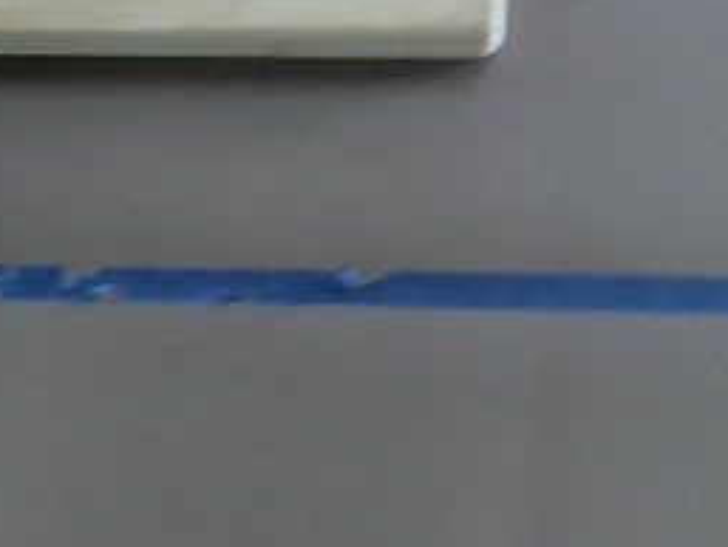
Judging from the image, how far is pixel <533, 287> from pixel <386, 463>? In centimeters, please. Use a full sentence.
The distance of pixel <533, 287> from pixel <386, 463> is about 6.1 cm.
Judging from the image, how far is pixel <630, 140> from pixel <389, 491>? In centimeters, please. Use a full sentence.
The distance of pixel <630, 140> from pixel <389, 491> is about 11.4 cm.
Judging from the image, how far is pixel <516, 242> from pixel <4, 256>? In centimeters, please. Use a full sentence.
The distance of pixel <516, 242> from pixel <4, 256> is about 14.3 cm.
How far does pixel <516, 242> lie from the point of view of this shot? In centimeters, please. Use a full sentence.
Pixel <516, 242> is at a depth of 35.6 cm.
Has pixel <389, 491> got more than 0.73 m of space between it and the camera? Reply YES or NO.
NO
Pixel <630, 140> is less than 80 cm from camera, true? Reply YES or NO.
YES
